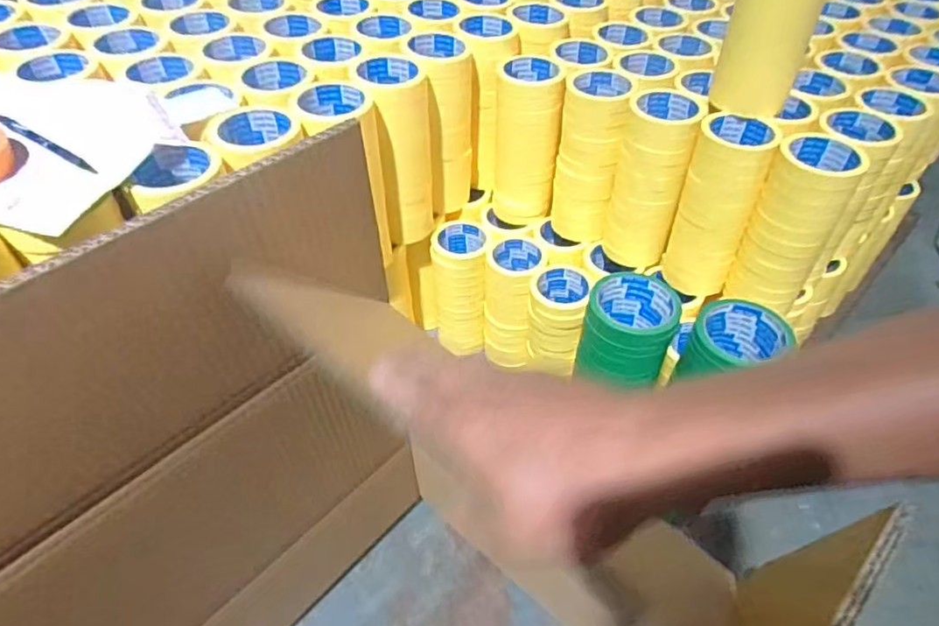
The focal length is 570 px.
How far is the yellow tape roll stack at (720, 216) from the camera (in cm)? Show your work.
Edges: (746, 117), (688, 295)
Physical size ≈ 25.7 cm
Size in pixels = √((746 − 688)² + (295 − 117)²) = 187 px
Distance = focal length × physical size ÷ size in pixels = 570 × 25.7 ÷ 187 = 78.3 cm
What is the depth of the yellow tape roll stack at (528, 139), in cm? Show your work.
Edges: (532, 55), (525, 223)
Physical size ≈ 26.3 cm
Size in pixels = √((532 − 525)² + (223 − 55)²) = 168 px
Distance = focal length × physical size ÷ size in pixels = 570 × 26.3 ÷ 168 = 89.2 cm
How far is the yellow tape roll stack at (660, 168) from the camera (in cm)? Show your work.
Edges: (674, 89), (620, 264)
Physical size ≈ 26.2 cm
Size in pixels = √((674 − 620)² + (264 − 89)²) = 183 px
Distance = focal length × physical size ÷ size in pixels = 570 × 26.2 ÷ 183 = 81.6 cm
